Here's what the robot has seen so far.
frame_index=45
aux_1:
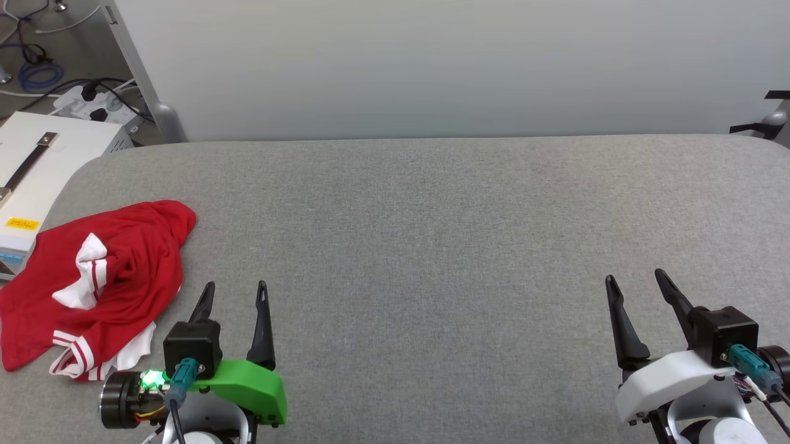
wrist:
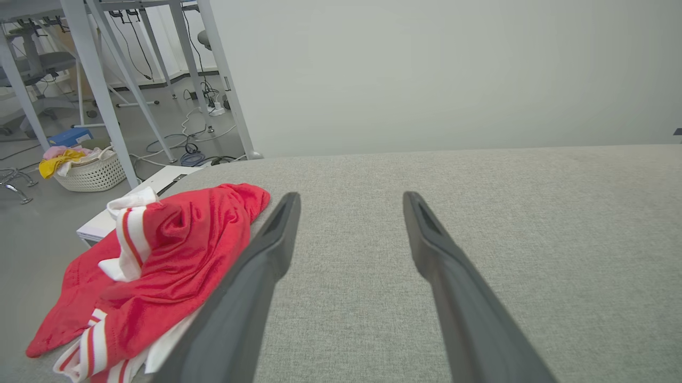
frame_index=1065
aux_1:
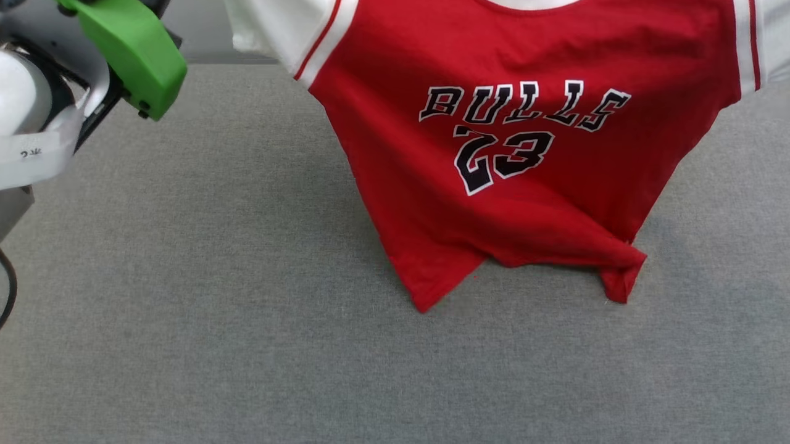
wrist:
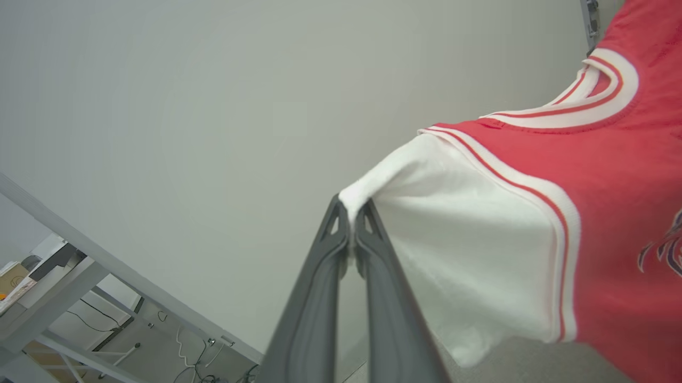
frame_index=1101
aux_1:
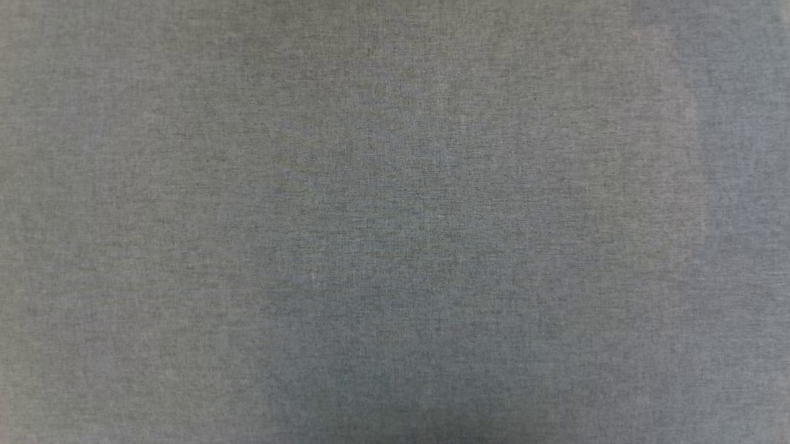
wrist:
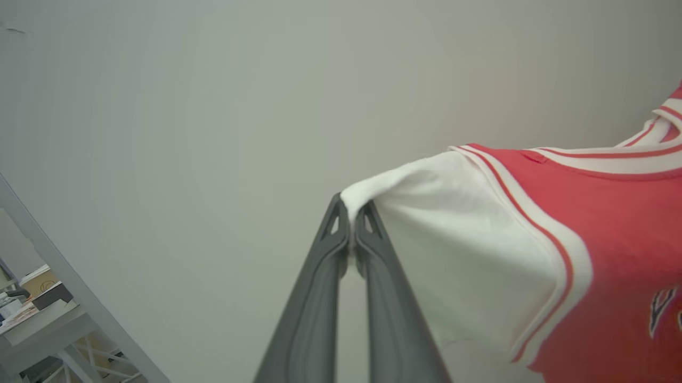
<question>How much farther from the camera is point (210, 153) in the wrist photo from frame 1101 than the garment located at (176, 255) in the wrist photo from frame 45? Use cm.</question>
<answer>6.1</answer>
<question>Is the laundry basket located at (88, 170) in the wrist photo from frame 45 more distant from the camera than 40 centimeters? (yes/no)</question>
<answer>yes</answer>
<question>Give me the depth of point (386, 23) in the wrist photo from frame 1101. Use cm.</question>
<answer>25.7</answer>
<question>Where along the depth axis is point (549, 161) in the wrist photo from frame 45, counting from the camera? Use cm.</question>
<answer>39.5</answer>
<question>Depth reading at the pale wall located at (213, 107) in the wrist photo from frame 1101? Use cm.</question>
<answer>27.0</answer>
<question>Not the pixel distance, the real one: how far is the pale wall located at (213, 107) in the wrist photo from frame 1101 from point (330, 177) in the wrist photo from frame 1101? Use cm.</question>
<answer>14.5</answer>
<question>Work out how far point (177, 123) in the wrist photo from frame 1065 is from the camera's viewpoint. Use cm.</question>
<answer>35.7</answer>
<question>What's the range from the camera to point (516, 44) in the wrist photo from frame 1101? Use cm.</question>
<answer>26.5</answer>
